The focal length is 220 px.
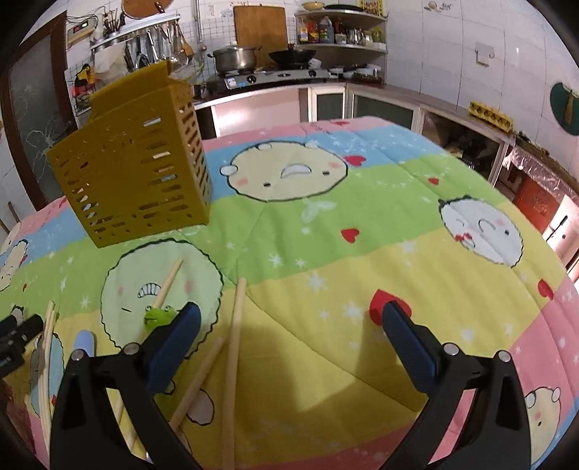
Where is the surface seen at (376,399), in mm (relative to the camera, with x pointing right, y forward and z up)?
(45, 87, -85)

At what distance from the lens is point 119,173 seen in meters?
0.147

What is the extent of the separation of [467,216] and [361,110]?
1.388m

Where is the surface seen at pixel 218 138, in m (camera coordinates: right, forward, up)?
(-0.121, 0.338, 0.168)

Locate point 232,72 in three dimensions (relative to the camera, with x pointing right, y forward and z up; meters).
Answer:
(-0.326, 0.974, 0.927)

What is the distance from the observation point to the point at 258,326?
12.6cm

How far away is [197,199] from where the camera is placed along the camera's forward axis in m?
0.186

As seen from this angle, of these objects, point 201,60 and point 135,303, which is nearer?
point 135,303

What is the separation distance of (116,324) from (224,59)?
52.66 inches

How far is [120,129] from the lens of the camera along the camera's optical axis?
12.4 centimetres

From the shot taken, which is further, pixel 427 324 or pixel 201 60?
pixel 201 60

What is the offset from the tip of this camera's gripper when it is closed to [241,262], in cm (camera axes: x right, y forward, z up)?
(-3.7, 3.2, 1.8)

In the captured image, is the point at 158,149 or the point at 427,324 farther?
the point at 158,149

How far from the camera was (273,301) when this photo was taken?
0.137 meters

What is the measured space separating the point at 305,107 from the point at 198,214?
127.2 cm

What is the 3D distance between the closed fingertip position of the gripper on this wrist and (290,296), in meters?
0.009

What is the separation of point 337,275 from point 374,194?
101 mm

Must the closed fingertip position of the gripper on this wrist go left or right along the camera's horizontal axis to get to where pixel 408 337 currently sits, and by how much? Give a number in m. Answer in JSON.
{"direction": "right", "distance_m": 0.048}

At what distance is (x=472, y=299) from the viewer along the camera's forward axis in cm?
11.3

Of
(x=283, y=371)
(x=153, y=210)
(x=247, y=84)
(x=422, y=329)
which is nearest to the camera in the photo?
(x=422, y=329)

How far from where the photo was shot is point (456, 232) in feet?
0.506

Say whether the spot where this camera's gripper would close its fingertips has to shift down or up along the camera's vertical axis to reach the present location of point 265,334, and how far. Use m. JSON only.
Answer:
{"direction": "down", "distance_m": 0.020}

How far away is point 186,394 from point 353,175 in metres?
0.242

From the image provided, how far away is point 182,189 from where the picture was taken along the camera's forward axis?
0.577 ft

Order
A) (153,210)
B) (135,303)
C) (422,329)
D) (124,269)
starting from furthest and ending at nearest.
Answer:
(153,210)
(124,269)
(135,303)
(422,329)

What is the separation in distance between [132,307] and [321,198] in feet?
0.613

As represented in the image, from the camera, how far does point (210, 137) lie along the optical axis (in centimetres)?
103.7
